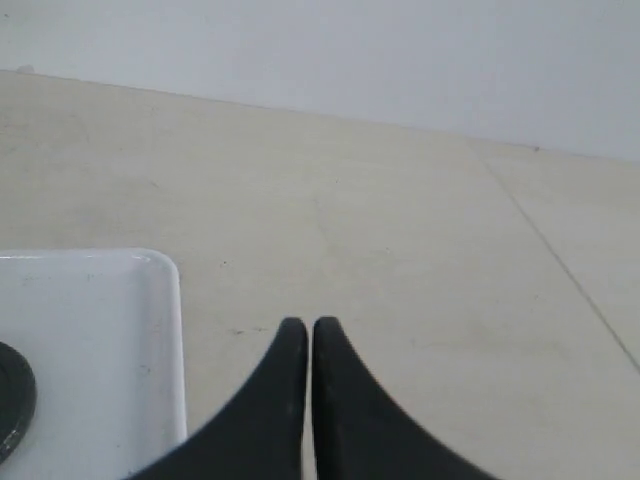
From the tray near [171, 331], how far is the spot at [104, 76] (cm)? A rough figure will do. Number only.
42
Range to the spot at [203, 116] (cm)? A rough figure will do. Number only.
62
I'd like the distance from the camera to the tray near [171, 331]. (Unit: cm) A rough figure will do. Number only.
33
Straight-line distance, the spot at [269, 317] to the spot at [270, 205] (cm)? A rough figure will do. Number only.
15
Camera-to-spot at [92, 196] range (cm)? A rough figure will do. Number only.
44
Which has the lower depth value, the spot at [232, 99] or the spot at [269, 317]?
spot at [269, 317]
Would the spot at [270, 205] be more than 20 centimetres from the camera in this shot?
Yes.
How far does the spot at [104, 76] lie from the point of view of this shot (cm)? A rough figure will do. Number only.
62
